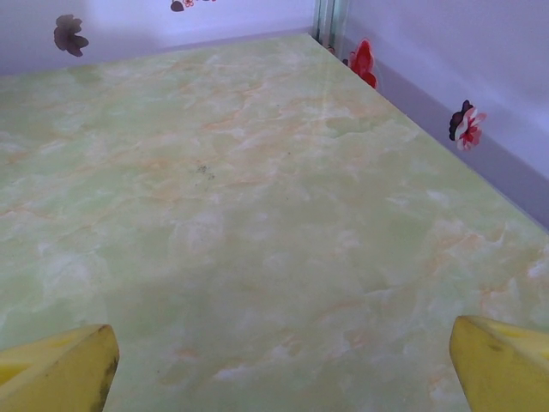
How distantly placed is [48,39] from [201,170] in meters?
0.267

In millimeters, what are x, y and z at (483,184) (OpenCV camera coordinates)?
(150, -16, 241)

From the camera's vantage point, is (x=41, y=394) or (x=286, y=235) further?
(x=286, y=235)

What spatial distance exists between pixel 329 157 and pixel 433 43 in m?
0.184

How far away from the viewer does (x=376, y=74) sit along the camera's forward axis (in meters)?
0.422

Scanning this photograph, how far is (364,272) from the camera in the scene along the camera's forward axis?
188 mm

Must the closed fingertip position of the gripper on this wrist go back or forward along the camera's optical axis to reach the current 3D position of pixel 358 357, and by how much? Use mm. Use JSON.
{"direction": "forward", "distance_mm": 63}

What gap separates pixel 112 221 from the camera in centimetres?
21.0

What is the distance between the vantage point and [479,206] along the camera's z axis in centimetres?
22.5

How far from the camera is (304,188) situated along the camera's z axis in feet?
0.770

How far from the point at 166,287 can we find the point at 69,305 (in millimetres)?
49

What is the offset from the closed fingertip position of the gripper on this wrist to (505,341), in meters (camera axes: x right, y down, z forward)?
(0.049, -0.006, -0.019)

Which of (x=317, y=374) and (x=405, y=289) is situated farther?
(x=405, y=289)

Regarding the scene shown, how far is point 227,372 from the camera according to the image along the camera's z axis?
151mm

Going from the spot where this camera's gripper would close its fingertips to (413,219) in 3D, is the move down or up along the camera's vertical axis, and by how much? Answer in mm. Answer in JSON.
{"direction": "up", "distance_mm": 28}

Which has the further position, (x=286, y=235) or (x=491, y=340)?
(x=286, y=235)

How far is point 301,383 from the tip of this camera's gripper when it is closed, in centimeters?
7.0

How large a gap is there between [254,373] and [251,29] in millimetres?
414

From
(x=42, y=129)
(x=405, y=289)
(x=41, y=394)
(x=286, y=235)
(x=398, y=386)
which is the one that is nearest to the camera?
(x=41, y=394)

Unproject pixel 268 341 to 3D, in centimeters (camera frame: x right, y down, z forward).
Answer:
(-0.4, 6.5, 16.1)

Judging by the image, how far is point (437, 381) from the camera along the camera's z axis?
0.149 metres

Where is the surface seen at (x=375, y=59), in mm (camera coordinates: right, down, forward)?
(123, -184, 415)

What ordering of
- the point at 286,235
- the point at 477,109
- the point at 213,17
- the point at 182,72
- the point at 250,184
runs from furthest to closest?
the point at 213,17, the point at 182,72, the point at 477,109, the point at 250,184, the point at 286,235

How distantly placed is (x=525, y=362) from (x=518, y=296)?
0.457 feet

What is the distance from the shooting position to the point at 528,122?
26.7 cm

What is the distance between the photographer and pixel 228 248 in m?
0.198

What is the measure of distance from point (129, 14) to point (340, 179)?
1.033 feet
